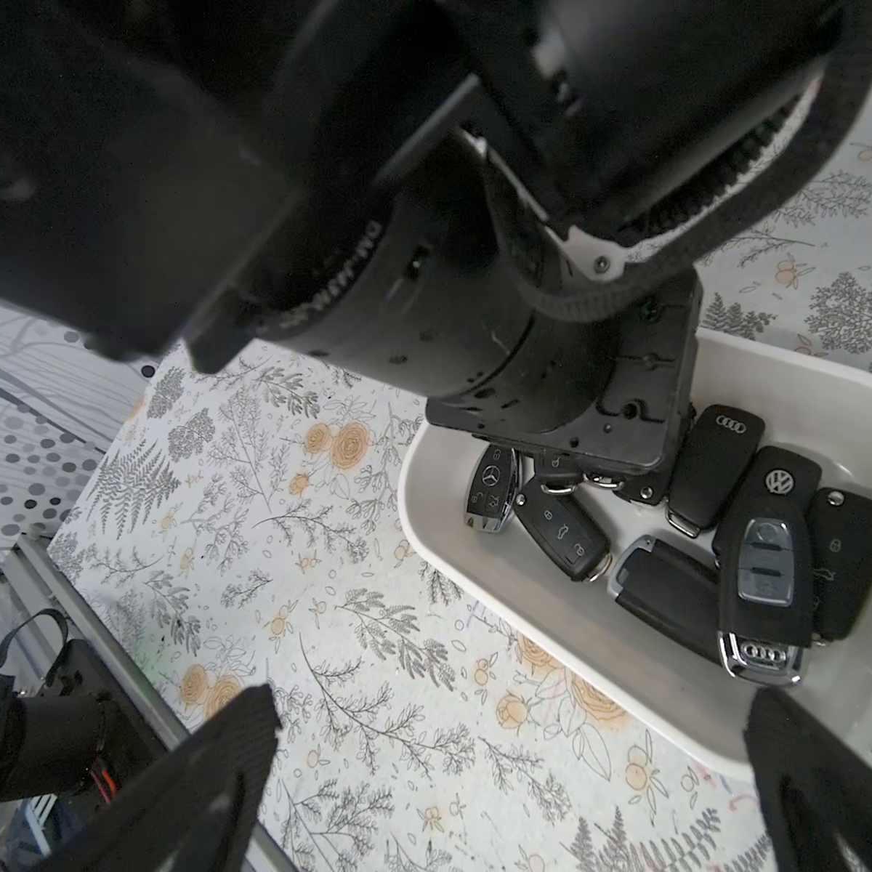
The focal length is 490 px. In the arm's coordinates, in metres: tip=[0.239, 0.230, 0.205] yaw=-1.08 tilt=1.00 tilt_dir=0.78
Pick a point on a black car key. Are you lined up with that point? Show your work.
Black car key: at (849, 522)
Spot straight below the gripper: (639, 711)
Error right in the image: about 0.098 m
Error up in the image: about 0.076 m
Image right, in the arm's axes = (cos(yaw), sin(yaw)) = (cos(-1.08), sin(-1.08)) = (0.471, -0.882)
Image up, in the arm's axes = (-sin(yaw), cos(yaw)) = (0.882, 0.471)
Move = error right * image right + error up * image up = 0.098 * (0.471, -0.882) + 0.076 * (0.882, 0.471) = (0.113, -0.051) m
Target = tip + move = (0.239, 0.230) + (0.113, -0.051) = (0.352, 0.179) m
Distance to move = sqrt(0.113^2 + (-0.051)^2) = 0.124 m
Lined up (within 0.02 m)? 0.124 >= 0.02, so no
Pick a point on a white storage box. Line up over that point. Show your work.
White storage box: at (834, 413)
Spot straight below the gripper: (639, 711)
Error right in the image: about 0.101 m
Error up in the image: about 0.119 m
Image right, in the arm's axes = (cos(yaw), sin(yaw)) = (cos(-1.08), sin(-1.08)) = (0.471, -0.882)
Image up, in the arm's axes = (-sin(yaw), cos(yaw)) = (0.882, 0.471)
Move = error right * image right + error up * image up = 0.101 * (0.471, -0.882) + 0.119 * (0.882, 0.471) = (0.153, -0.033) m
Target = tip + move = (0.239, 0.230) + (0.153, -0.033) = (0.392, 0.197) m
Distance to move = sqrt(0.153^2 + (-0.033)^2) = 0.157 m
Lined up to begin with (within 0.02 m)? 0.157 >= 0.02, so no
